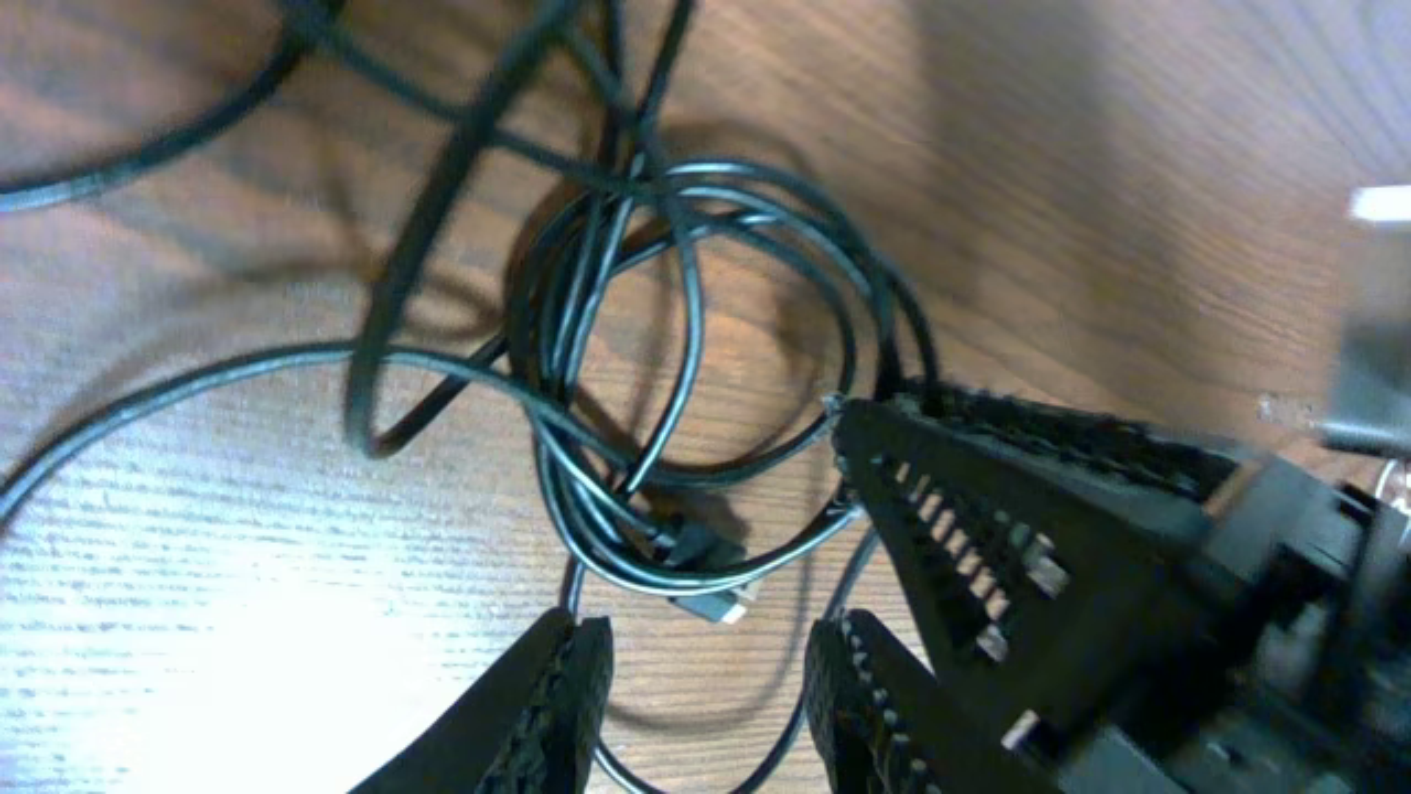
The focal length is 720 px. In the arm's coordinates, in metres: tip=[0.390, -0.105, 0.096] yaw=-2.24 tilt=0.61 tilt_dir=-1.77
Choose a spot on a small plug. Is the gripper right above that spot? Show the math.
Small plug: pixel (711, 605)
Going straight down, the gripper lands at: (489, 459)
Error right in the picture ~ 0.061 m
Error up in the picture ~ -0.053 m
Picture right, in the arm's axes = (cos(yaw), sin(yaw)) = (cos(-2.24), sin(-2.24)) = (-0.620, -0.784)
Picture up, in the arm's axes = (-sin(yaw), cos(yaw)) = (0.784, -0.620)
Move = error right * picture right + error up * picture up = 0.061 * (-0.620, -0.784) + (-0.053) * (0.784, -0.620) = (-0.079, -0.015) m
New position = tip + move = (0.390, -0.105) + (-0.079, -0.015) = (0.311, -0.120) m
Distance to move = sqrt((-0.079)**2 + (-0.015)**2) = 0.080 m
Lined up (within 0.02 m)? 0.080 >= 0.02, so no
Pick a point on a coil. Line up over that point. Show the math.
Coil: pixel (660, 351)
Going straight down, the gripper lands at: (489, 459)
Error right in the picture ~ 0.048 m
Error up in the picture ~ 0.024 m
Picture right, in the arm's axes = (cos(yaw), sin(yaw)) = (cos(-2.24), sin(-2.24)) = (-0.620, -0.784)
Picture up, in the arm's axes = (-sin(yaw), cos(yaw)) = (0.784, -0.620)
Move = error right * picture right + error up * picture up = 0.048 * (-0.620, -0.784) + 0.024 * (0.784, -0.620) = (-0.011, -0.053) m
New position = tip + move = (0.390, -0.105) + (-0.011, -0.053) = (0.379, -0.158) m
Distance to move = sqrt((-0.011)**2 + (-0.053)**2) = 0.054 m
Lined up already (within 0.02 m)? 0.054 >= 0.02, so no
